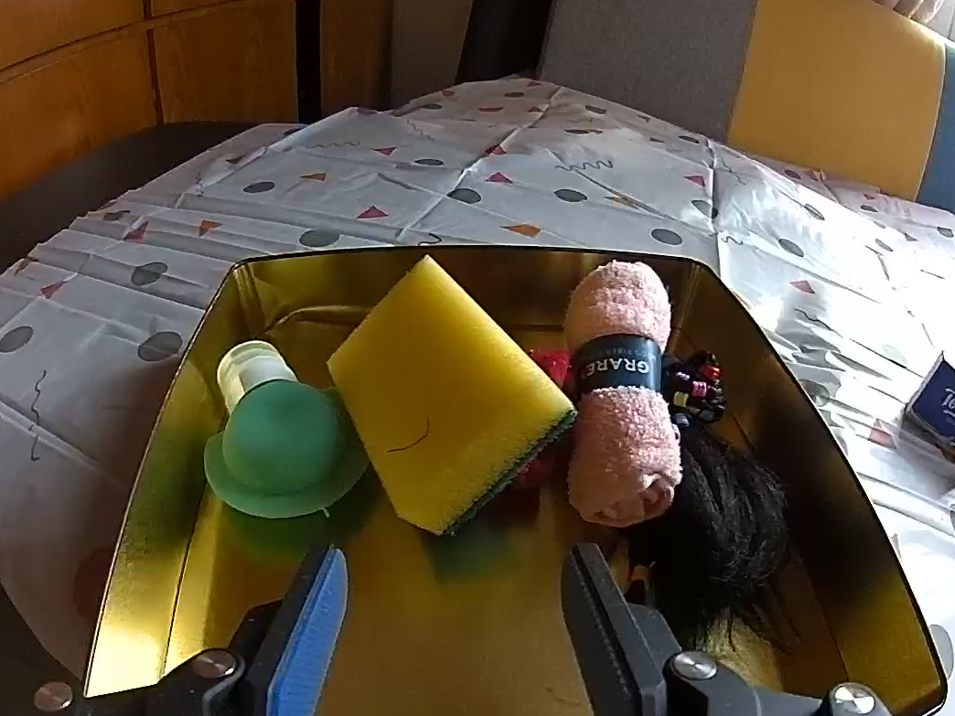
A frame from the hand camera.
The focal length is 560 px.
Input: Pushing the fluffy pink dishcloth located at <625, 471> in a straight line until it touches the yellow sponge located at <446, 400>: which way does the fluffy pink dishcloth located at <625, 471> travel in the camera's view, left or right?
Output: left
Input: To slip past the fluffy pink dishcloth located at <625, 471> without contact, should the gripper travel along the right or left part of the frame?
Output: left
